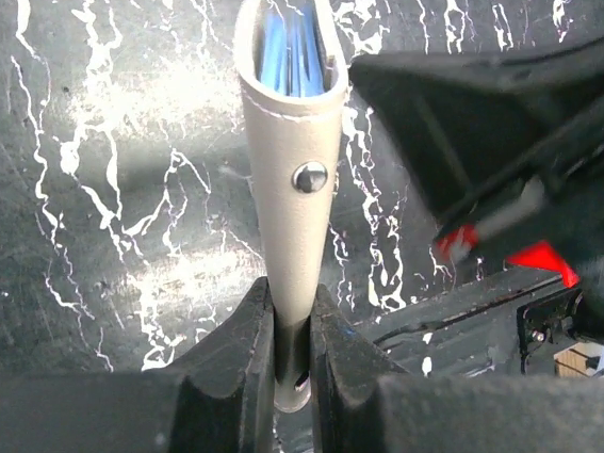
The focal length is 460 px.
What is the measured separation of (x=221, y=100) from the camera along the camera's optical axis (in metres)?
0.351

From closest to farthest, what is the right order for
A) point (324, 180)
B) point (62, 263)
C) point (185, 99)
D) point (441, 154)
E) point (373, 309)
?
point (324, 180), point (441, 154), point (62, 263), point (185, 99), point (373, 309)

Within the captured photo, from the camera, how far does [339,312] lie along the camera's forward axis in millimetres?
114

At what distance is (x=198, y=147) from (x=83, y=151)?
79 mm

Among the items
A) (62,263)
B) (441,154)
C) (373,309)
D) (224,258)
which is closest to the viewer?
(441,154)

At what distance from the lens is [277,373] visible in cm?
13.2

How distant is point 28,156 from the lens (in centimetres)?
30.0

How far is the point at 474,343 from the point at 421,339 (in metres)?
0.073

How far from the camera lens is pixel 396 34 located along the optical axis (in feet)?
1.352

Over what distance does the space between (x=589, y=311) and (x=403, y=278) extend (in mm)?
247

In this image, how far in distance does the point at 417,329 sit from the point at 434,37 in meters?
0.278

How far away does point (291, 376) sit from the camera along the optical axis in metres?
0.132

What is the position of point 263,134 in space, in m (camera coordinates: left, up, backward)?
(0.007, 0.016, -0.080)

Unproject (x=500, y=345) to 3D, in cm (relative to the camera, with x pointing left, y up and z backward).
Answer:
(-21.9, -13.2, -50.4)

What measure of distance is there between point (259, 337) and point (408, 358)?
388mm

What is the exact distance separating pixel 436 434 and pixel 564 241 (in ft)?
0.440

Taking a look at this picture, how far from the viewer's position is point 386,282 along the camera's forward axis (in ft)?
1.412

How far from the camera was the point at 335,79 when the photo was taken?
7.8 cm

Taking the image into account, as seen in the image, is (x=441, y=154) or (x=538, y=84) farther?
(x=441, y=154)

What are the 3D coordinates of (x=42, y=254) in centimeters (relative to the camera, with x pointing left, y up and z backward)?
(17.6, -1.9, -30.8)

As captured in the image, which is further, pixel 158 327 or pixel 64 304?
pixel 158 327

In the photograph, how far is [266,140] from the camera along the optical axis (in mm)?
81

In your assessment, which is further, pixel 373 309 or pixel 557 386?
pixel 373 309
